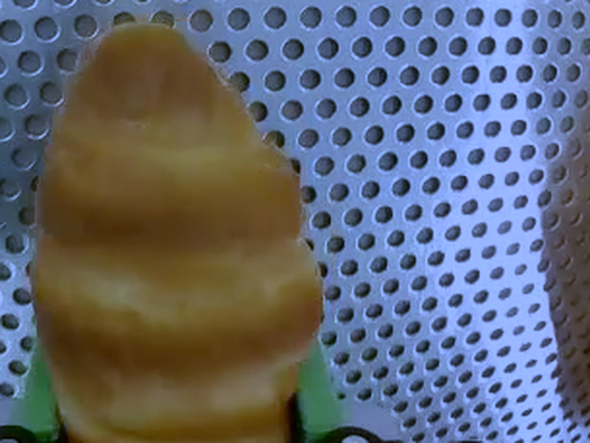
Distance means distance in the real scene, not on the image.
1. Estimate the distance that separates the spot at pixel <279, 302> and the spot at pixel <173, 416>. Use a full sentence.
The direct distance between the spot at pixel <279, 302> and the spot at pixel <173, 416> works out to 2.4 centimetres.
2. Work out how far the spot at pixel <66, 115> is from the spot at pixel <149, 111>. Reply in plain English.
Straight-line distance, the spot at pixel <66, 115> to the spot at pixel <149, 111>: 1.5 centimetres.
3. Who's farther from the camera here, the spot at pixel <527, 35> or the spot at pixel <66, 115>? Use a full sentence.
Between the spot at pixel <527, 35> and the spot at pixel <66, 115>, the one lying at greater depth is the spot at pixel <527, 35>.
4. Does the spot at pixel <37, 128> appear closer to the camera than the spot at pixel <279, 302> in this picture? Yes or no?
no
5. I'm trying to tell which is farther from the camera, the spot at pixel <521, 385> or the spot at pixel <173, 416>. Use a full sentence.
Of the spot at pixel <521, 385> and the spot at pixel <173, 416>, the camera is farther from the spot at pixel <521, 385>.
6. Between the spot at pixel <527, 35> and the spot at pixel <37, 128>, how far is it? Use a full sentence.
From the spot at pixel <37, 128> to the spot at pixel <527, 35> it is 11.9 centimetres.
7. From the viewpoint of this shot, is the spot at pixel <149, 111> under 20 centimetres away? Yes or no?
yes
